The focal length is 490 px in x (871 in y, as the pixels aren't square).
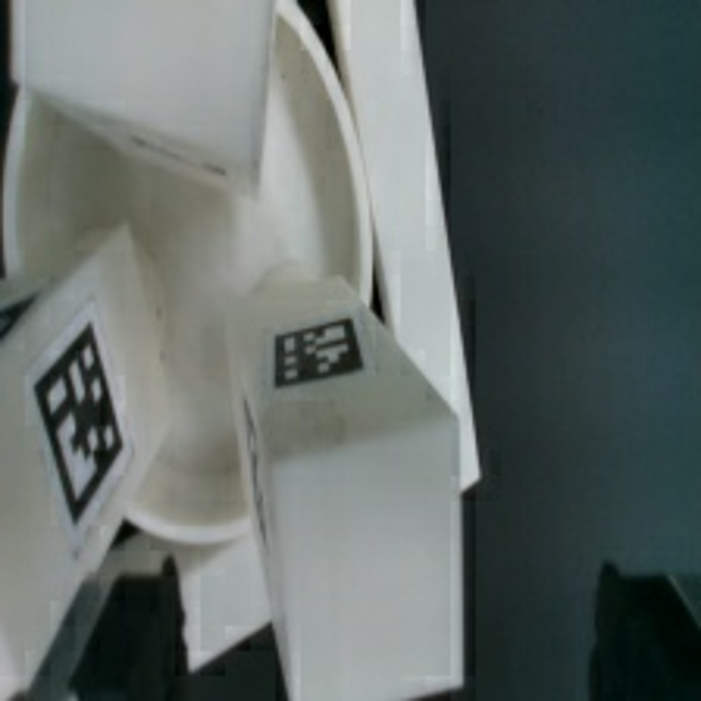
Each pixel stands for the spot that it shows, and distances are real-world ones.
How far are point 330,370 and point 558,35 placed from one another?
0.389 feet

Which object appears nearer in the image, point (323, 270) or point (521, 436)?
point (323, 270)

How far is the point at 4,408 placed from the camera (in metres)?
0.095

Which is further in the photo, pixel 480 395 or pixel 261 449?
pixel 480 395

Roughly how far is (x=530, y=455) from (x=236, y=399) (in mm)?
125

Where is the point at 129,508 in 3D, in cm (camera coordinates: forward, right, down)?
(15.3, -6.9, 2.8)

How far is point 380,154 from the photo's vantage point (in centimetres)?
14.2

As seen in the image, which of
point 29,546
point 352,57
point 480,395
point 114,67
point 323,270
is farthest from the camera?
point 480,395

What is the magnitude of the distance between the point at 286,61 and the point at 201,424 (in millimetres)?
75

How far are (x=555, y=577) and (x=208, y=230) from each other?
0.168 m

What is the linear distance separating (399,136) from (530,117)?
0.062 metres

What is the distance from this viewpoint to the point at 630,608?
7.4 cm

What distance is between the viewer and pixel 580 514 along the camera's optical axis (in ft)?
0.705

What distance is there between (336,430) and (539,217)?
4.86 inches

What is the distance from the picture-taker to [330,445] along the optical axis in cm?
8.9

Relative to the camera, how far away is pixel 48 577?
99mm

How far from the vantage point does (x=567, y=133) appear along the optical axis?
180mm

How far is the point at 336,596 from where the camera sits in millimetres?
94

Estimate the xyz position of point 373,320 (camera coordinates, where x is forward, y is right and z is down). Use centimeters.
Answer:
(12.3, 0.5, -0.3)

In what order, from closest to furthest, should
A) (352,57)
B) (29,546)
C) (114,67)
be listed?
1. (114,67)
2. (29,546)
3. (352,57)

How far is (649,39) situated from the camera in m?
0.178

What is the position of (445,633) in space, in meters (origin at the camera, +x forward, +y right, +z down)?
(0.099, 0.018, 0.032)

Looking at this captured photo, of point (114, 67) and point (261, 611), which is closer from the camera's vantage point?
point (114, 67)
